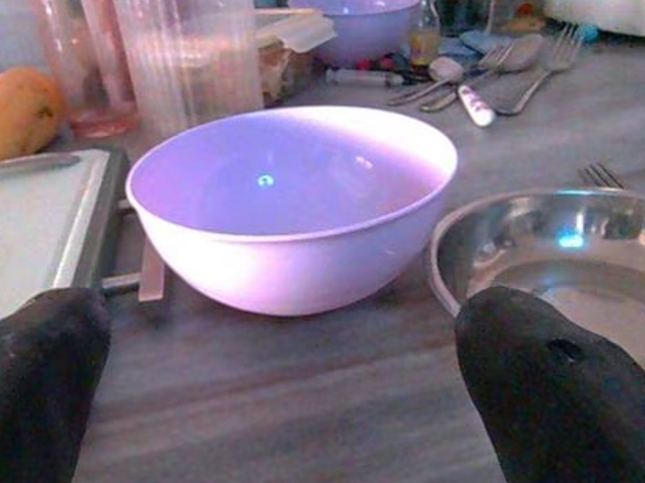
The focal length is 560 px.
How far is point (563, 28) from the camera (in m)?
0.60
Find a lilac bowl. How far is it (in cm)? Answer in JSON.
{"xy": [290, 203], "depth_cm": 28.8}
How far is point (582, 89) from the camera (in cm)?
44.9
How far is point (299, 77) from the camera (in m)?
0.50
